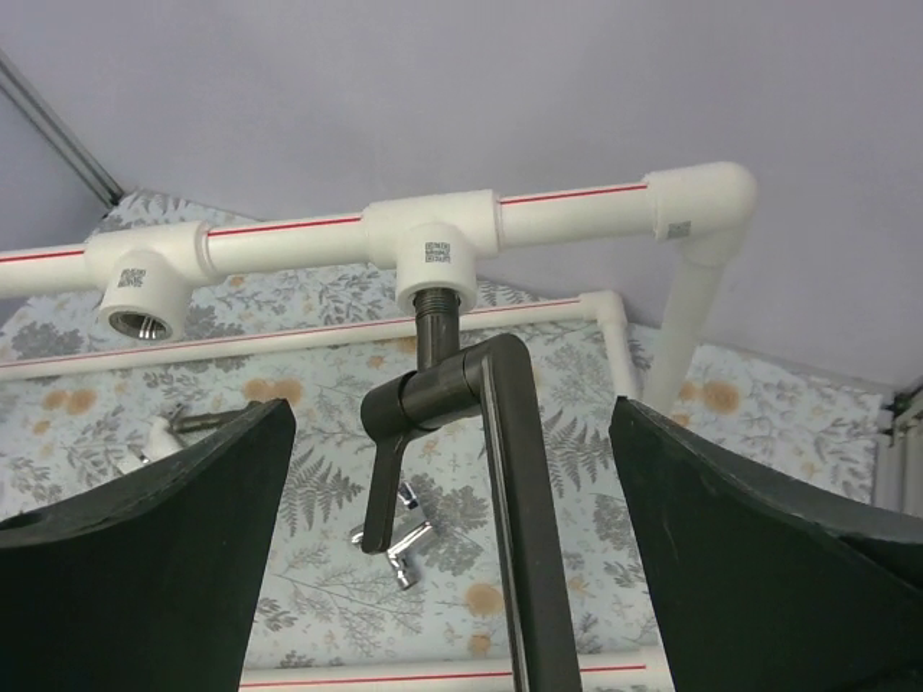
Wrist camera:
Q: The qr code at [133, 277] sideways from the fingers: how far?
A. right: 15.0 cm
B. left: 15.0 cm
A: B. left: 15.0 cm
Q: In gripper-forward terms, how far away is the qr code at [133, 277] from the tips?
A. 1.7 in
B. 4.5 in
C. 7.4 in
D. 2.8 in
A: B. 4.5 in
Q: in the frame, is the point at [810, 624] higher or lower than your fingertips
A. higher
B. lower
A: B. lower
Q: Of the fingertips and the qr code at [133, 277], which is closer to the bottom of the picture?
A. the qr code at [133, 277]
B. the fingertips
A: B. the fingertips
